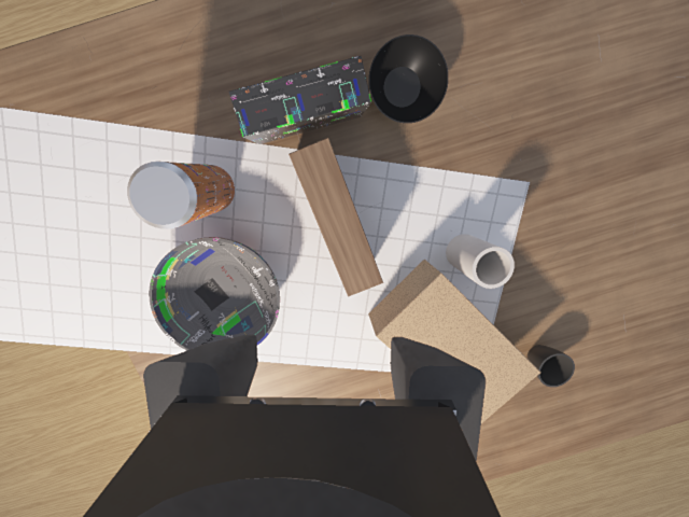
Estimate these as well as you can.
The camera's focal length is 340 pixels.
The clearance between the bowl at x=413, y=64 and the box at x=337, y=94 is 11 millimeters.
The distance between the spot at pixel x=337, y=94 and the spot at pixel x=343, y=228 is 121 millimeters.
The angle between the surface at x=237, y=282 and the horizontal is 0°.
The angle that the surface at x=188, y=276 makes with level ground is 38°.
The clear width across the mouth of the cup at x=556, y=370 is 44 millimeters.
